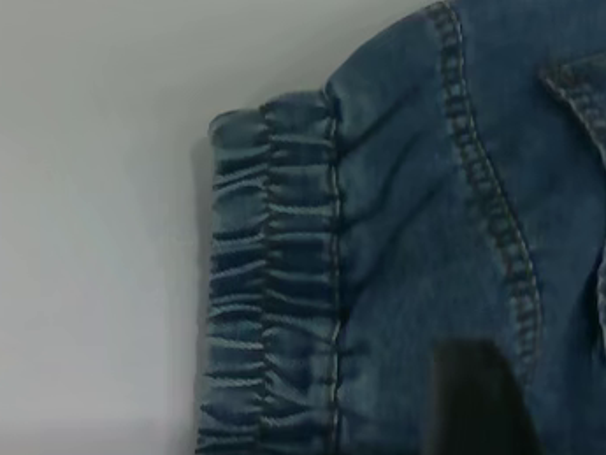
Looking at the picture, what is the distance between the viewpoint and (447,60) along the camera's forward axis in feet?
1.202

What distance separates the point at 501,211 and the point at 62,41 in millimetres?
159

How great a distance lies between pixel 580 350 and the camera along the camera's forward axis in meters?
0.358

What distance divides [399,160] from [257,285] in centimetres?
6.4

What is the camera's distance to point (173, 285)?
0.348 metres

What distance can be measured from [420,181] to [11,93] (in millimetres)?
139

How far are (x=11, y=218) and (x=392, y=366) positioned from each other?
0.425ft

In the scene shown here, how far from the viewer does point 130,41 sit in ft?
1.208

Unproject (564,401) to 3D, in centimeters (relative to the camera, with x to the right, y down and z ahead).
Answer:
(8.4, 5.5, 35.1)

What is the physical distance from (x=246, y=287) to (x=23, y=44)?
0.114 m

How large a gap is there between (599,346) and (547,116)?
0.261 feet

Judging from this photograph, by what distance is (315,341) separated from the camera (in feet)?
1.090

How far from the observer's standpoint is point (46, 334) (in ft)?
1.102

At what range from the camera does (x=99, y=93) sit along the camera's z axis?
1.184 ft

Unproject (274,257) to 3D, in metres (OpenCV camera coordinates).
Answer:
(-0.009, 0.009, 0.337)

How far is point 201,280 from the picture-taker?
1.148ft

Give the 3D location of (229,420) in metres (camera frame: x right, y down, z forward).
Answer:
(-0.022, 0.058, 0.327)

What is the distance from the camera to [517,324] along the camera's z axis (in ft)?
1.130
